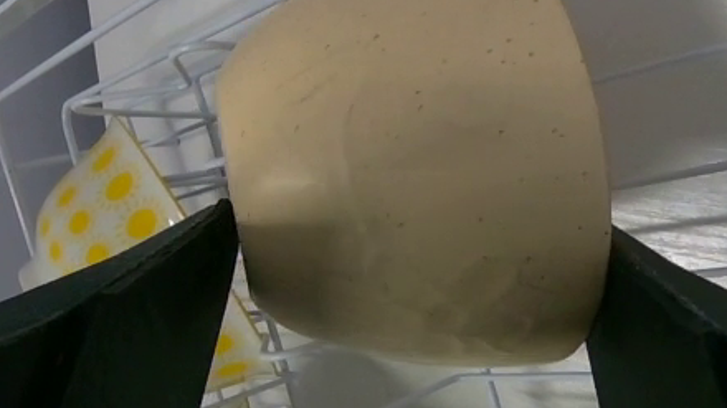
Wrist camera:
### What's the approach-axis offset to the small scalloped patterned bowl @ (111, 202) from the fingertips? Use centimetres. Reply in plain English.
4 centimeters ahead.

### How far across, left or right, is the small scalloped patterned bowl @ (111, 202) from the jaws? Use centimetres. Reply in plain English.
For the small scalloped patterned bowl @ (111, 202): 10 centimeters to the left.

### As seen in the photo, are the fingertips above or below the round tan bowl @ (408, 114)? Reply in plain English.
In the photo, the fingertips are below the round tan bowl @ (408, 114).

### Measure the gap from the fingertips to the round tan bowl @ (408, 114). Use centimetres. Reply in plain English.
The round tan bowl @ (408, 114) is 5 centimeters away.

